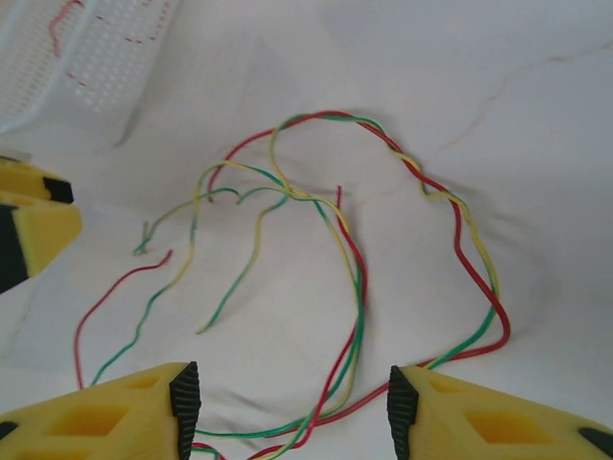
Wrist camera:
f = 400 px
In gripper-forward terms, how far away is the basket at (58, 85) from the tips?
Answer:
roughly 13 inches
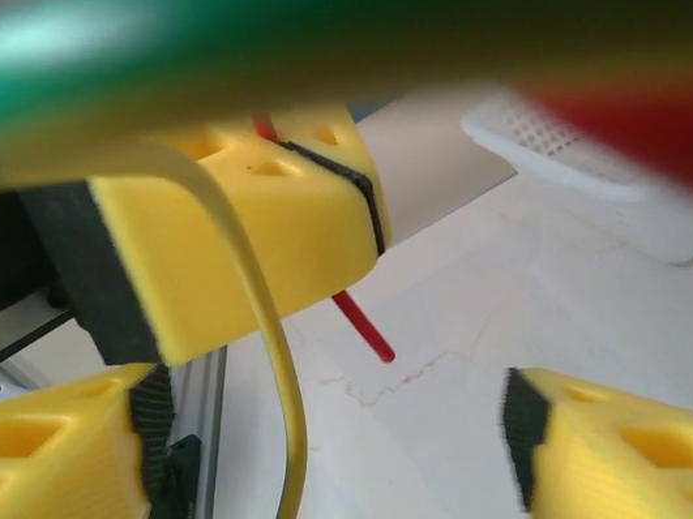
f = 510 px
In gripper-forward terms, how far away is the basket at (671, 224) from the tips?
Answer:
roughly 9 inches
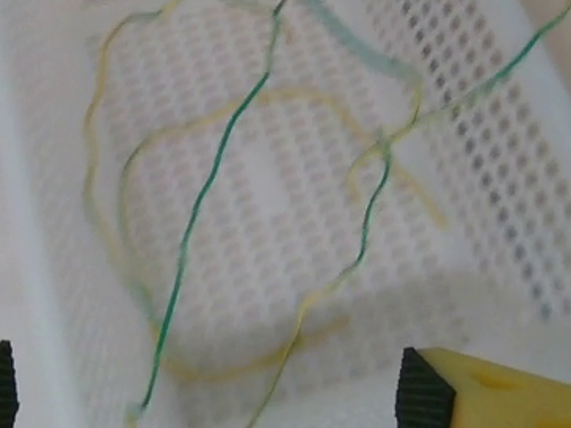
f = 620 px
In gripper-forward terms, how far away is the basket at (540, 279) from the tips?
Answer:
roughly 8 inches
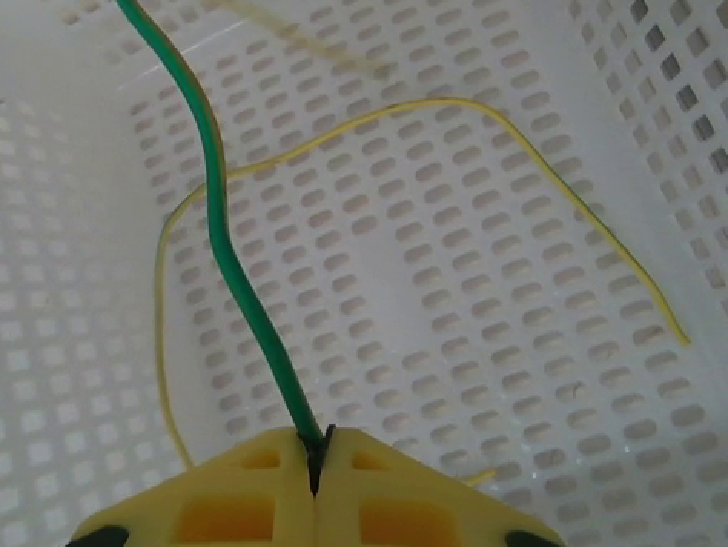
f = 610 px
In gripper-forward terms, how far away is the basket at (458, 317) from the tips?
Answer:
roughly 5 inches
